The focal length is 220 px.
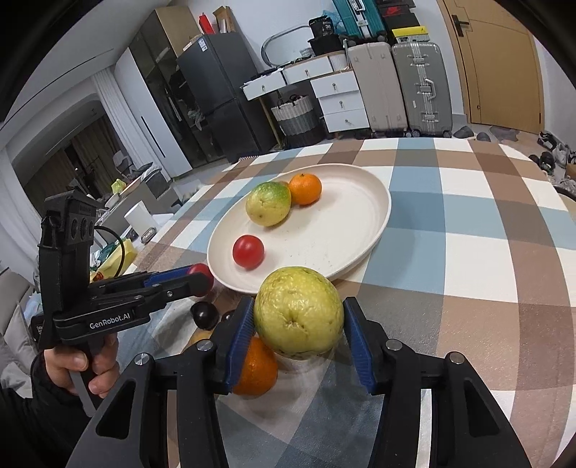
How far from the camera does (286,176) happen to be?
0.293m

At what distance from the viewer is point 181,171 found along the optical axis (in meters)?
2.515

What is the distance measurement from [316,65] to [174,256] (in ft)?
5.083

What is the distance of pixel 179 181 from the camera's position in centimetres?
260.3

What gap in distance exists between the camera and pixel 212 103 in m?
1.556

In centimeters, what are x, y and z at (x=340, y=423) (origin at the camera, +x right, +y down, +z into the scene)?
(2.2, 9.4, 9.0)

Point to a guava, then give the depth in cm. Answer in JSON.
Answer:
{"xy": [298, 317], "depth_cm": 8.8}

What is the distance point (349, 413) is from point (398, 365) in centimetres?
5.8

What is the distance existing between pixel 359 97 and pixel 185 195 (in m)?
1.645

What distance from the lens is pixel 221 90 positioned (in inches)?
56.13

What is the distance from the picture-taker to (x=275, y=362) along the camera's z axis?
4.63 inches

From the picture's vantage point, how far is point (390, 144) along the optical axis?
0.302 meters

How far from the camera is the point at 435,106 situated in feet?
3.240

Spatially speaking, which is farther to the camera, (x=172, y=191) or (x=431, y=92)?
(x=172, y=191)

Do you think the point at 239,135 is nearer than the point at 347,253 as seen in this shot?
No

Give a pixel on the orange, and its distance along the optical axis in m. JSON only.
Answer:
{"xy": [257, 371], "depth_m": 0.105}

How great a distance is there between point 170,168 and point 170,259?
2976 millimetres

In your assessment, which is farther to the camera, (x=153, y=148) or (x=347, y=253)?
(x=153, y=148)

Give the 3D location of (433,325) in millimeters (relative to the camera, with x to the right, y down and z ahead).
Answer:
(81, 46, 110)
